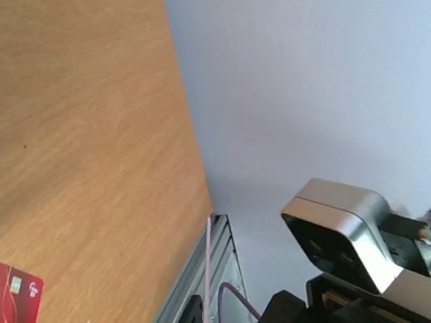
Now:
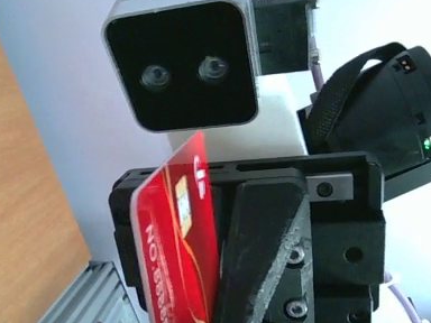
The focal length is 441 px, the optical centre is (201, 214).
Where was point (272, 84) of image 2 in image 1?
moved
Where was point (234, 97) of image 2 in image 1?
moved
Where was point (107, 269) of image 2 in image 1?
[222, 223]
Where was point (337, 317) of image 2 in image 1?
moved
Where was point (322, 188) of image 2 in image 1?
moved
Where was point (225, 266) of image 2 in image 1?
moved
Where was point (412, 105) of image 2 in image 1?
moved
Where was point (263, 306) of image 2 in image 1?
moved
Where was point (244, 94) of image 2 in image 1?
moved
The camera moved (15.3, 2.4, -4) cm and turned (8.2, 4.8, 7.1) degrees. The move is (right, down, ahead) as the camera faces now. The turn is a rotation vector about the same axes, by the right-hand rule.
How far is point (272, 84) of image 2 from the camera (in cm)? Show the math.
Same point in image 1: it moved, so can't triangulate
Depth by eye ≈ 15.8 cm
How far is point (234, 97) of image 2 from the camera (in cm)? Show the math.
Same point in image 1: it moved, so can't triangulate
Depth by eye ≈ 13.9 cm
